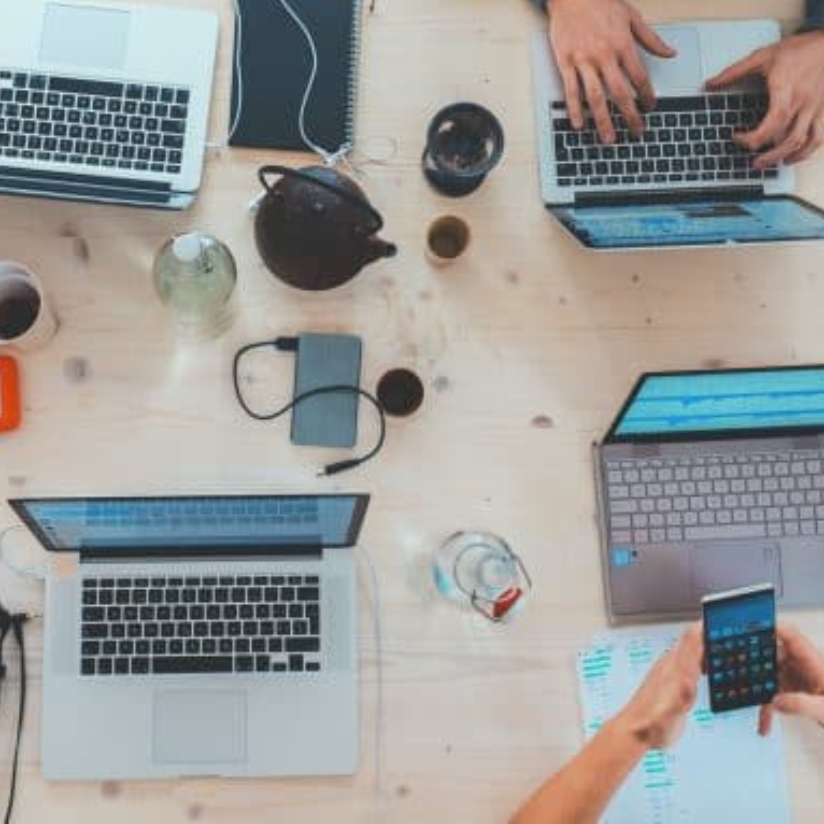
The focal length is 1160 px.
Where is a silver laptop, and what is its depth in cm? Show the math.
Position in the image: (201, 633)
Edge pixels: (46, 637), (356, 633)
Span in pixels = √((356 − 46)² + (637 − 633)²) = 310 px
Physical span ≈ 34.7 cm
Depth = focal length × physical span ÷ span in pixels = 1160 × 34.7 ÷ 310 = 129.8 cm
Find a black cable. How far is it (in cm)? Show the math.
Position in the image: (304, 396)
Edge pixels: (233, 356), (381, 448)
Span in pixels = √((381 − 233)² + (448 − 356)²) = 174 px
Physical span ≈ 20.6 cm
Depth = focal length × physical span ÷ span in pixels = 1160 × 20.6 ÷ 174 = 137.3 cm
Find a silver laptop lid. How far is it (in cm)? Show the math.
Position in the image: (194, 526)
Edge pixels: (26, 526), (362, 521)
Span in pixels = √((362 − 26)² + (526 − 521)²) = 336 px
Physical span ≈ 35.9 cm
Depth = focal length × physical span ÷ span in pixels = 1160 × 35.9 ÷ 336 = 123.9 cm
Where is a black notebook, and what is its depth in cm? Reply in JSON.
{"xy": [293, 65], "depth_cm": 142.3}
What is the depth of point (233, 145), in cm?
140.9
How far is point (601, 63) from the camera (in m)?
1.37
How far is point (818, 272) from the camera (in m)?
1.41
